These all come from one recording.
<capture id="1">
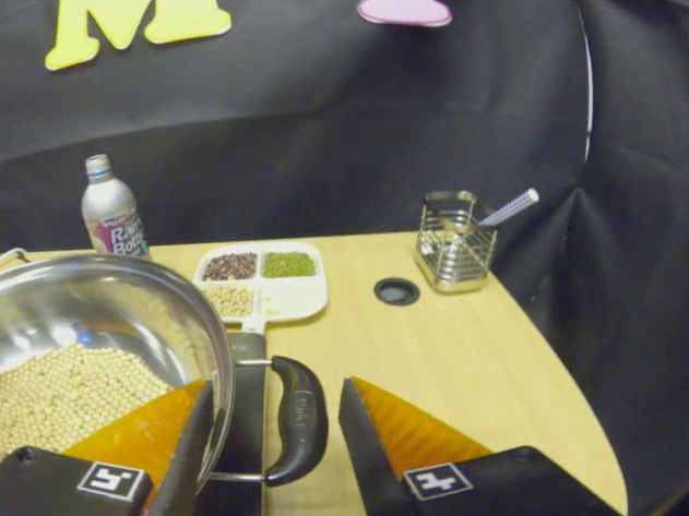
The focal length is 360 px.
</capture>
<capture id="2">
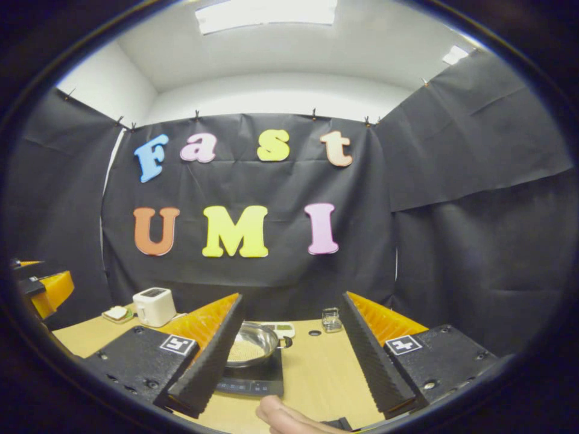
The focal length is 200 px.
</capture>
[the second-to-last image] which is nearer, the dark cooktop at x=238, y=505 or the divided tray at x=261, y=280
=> the dark cooktop
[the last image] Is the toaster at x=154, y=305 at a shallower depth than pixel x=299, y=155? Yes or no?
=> yes
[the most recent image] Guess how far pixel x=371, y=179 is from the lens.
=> 109.5 cm
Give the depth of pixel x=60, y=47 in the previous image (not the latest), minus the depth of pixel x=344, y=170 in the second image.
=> -76.9 cm
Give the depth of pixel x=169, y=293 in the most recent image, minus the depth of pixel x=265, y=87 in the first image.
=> 24.6 cm
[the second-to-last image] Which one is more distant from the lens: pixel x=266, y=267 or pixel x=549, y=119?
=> pixel x=549, y=119
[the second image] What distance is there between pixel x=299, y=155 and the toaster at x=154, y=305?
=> 119.9 cm
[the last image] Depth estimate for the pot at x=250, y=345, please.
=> 50.0 cm
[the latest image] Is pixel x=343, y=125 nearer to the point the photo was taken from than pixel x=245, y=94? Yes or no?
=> yes
